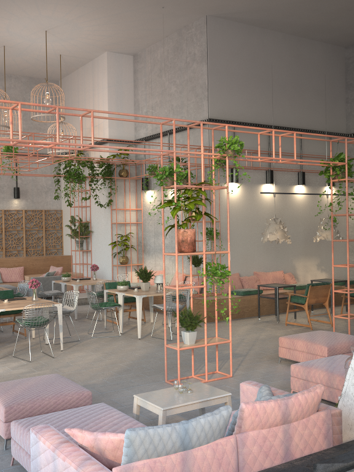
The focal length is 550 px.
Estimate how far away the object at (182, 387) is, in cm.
549.2
